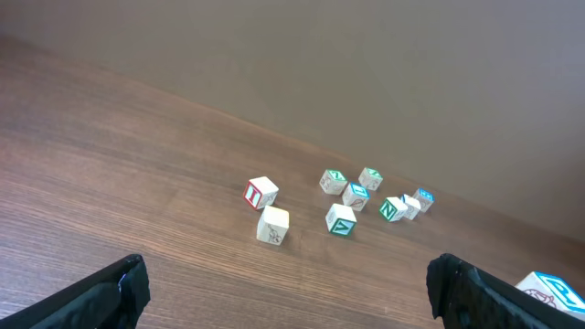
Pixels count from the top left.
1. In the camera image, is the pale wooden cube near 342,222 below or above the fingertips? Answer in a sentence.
In the camera image, the pale wooden cube near 342,222 is above the fingertips.
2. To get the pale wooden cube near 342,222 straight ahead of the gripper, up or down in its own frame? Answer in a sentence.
Move the gripper down.
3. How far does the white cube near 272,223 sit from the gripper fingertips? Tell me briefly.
Roughly 24.3 cm.
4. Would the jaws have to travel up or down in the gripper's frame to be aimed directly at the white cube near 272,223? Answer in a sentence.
Move down.
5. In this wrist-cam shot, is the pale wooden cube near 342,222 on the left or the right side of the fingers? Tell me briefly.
Right.
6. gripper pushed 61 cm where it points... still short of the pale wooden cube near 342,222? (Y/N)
N
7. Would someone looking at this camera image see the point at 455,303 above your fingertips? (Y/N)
N.
